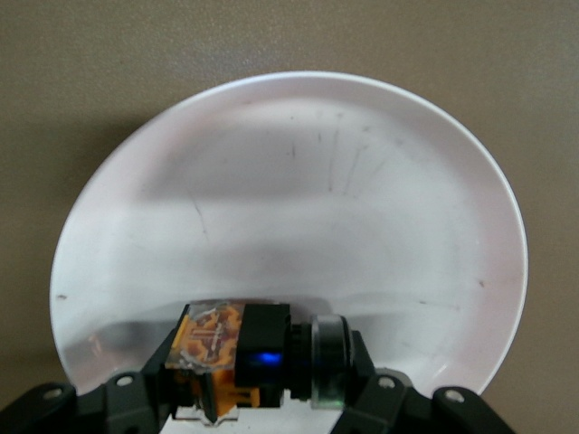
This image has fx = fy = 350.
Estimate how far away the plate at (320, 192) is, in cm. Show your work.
Real span ≈ 16.7 cm
Edges: (63, 231), (524, 233)
Span in the image = sqrt((524 - 63)^2 + (233 - 231)^2) = 461 px
Distance from the camera = focal length * real span / span in the image = 350 * 16.7 / 461 = 12.7 cm
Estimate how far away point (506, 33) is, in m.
0.130
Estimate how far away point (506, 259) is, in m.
0.144
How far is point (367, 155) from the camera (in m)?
0.132
